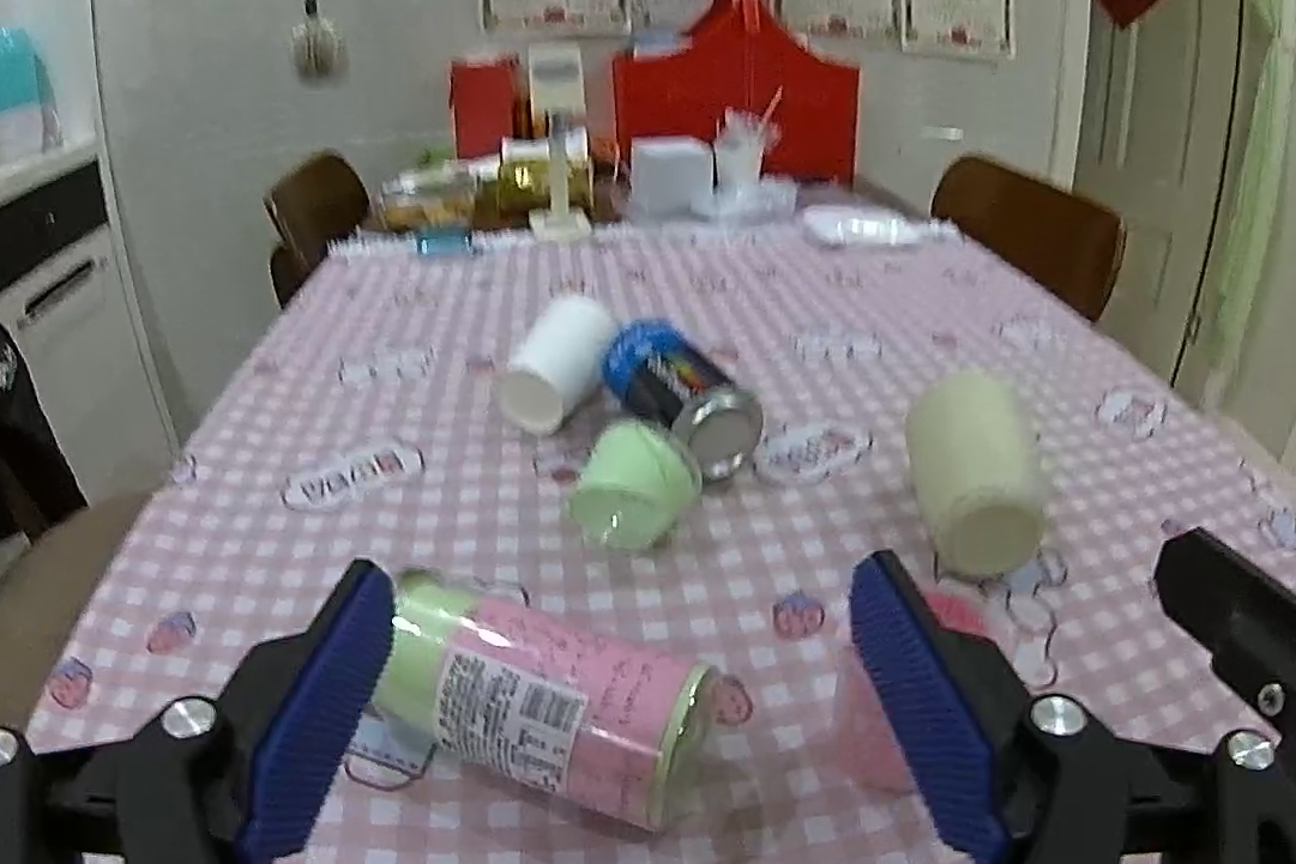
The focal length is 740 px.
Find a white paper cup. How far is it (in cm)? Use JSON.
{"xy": [549, 375], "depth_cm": 47.6}
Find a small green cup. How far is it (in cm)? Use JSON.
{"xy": [636, 489], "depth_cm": 36.6}
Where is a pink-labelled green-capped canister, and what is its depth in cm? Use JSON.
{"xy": [596, 721], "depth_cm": 22.4}
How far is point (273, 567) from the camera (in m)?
0.370
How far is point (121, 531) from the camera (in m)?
0.842
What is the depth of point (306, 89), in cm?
123.9
